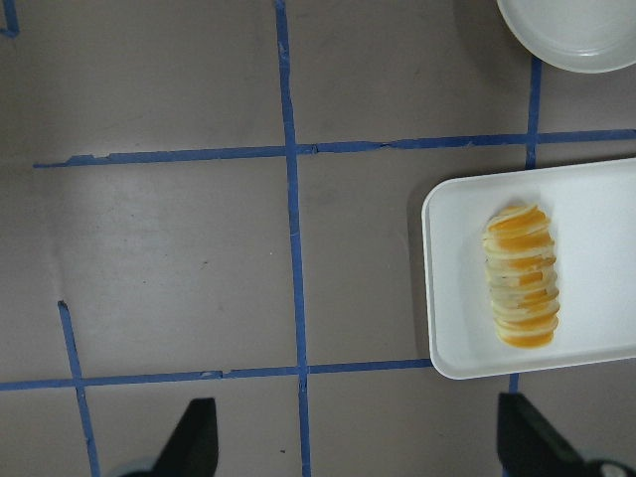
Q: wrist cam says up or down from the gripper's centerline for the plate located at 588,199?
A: Up
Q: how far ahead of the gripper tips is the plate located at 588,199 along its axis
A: Around 317 mm
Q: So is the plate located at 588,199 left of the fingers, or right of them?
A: Right
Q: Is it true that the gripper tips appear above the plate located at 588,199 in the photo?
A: No
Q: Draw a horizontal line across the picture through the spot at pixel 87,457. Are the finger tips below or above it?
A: Above
